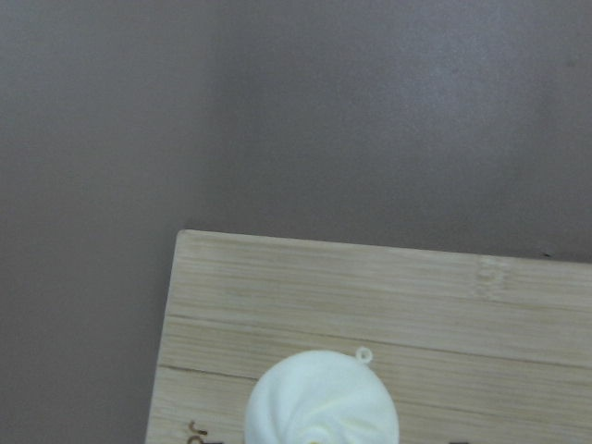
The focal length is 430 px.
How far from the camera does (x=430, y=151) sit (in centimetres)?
21.4

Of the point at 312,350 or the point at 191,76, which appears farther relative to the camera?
the point at 191,76

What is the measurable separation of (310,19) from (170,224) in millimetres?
135

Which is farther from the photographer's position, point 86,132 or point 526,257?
point 86,132

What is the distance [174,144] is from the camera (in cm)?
23.5

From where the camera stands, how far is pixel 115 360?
21.8 cm

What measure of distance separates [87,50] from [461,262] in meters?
0.24

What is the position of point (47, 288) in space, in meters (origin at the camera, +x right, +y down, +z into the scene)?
(-0.135, 0.036, 0.230)

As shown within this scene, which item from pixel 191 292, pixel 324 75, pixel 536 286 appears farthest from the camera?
pixel 324 75

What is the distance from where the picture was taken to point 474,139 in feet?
0.69

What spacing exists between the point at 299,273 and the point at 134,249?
9.3cm

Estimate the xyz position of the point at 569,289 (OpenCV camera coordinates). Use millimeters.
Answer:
(113, 28, 177)

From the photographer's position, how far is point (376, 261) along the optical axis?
191 mm

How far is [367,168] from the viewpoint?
0.711 feet

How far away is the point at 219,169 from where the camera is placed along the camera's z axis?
0.748ft

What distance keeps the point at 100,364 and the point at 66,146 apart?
12.3 centimetres

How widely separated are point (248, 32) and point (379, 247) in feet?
0.47

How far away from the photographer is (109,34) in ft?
0.83

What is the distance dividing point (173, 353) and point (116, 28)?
7.52 inches

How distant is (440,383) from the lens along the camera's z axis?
0.583 ft

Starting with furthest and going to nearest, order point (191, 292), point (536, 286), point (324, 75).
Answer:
point (324, 75)
point (191, 292)
point (536, 286)

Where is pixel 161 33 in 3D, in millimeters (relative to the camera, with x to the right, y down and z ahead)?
(-79, -108, 248)

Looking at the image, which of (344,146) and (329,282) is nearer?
(329,282)
